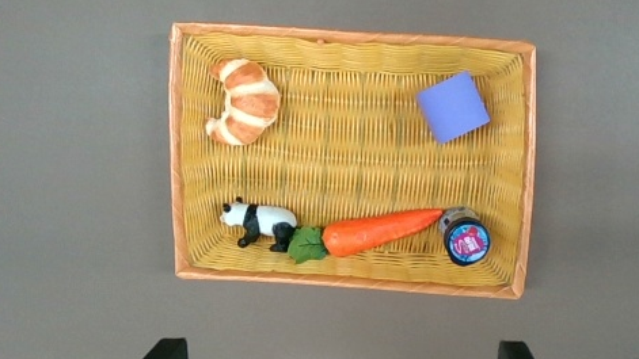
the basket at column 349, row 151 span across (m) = 0.279
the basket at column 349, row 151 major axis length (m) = 0.398
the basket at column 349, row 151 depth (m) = 0.636
